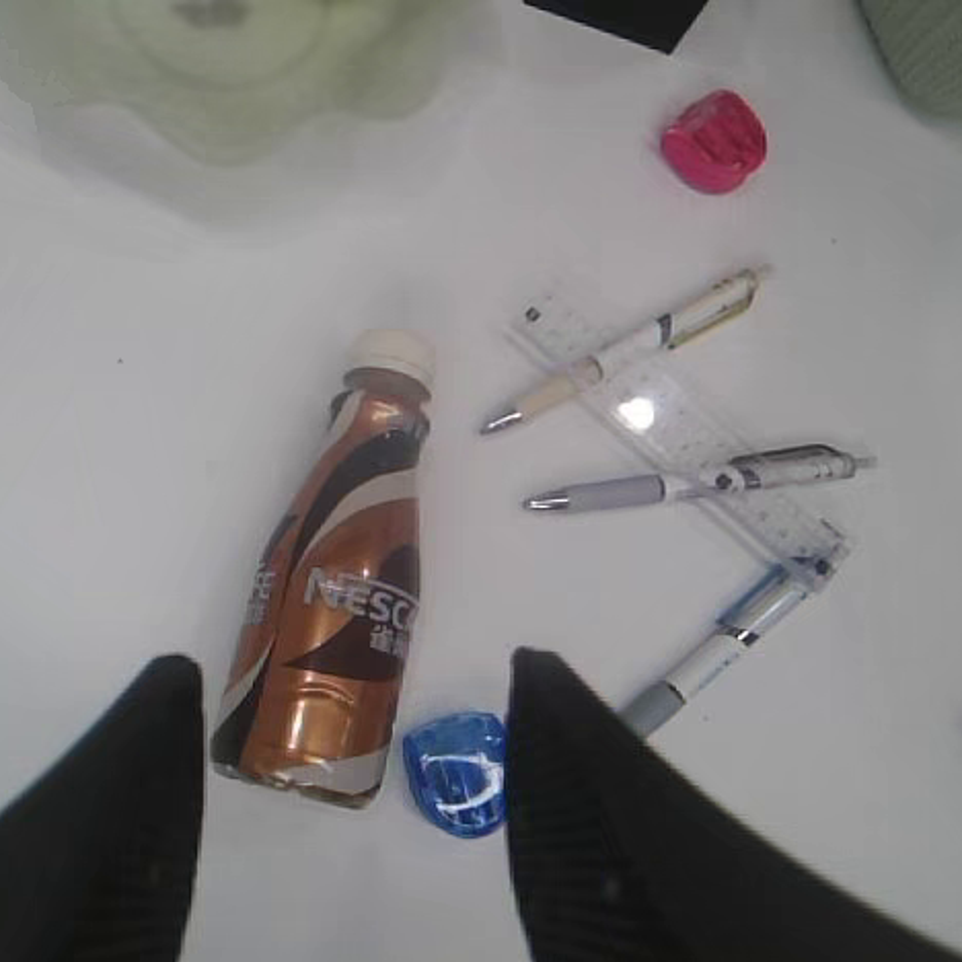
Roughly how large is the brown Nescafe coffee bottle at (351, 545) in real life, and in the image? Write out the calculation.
Real span ~ 16.3 cm
Edge pixels: (289, 788), (407, 333)
Span in the image = sqrt((407 - 289)**2 + (788 - 333)**2) = 470 px
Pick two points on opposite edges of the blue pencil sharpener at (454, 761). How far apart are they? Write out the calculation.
Real span ~ 3.9 cm
Edge pixels: (454, 716), (454, 833)
Span in the image = 833 - 716 = 117 px
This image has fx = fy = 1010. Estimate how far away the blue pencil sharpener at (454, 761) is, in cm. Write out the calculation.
Distance = focal length * real span / span in the image = 1010 * 3.9 / 117 = 33.7 cm
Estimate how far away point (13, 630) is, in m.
0.36
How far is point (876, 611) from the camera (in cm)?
40.8
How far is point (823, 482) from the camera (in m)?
0.42
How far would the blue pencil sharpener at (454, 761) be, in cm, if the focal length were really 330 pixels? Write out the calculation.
Distance = focal length * real span / span in the image = 330 * 3.9 / 117 = 11.0 cm
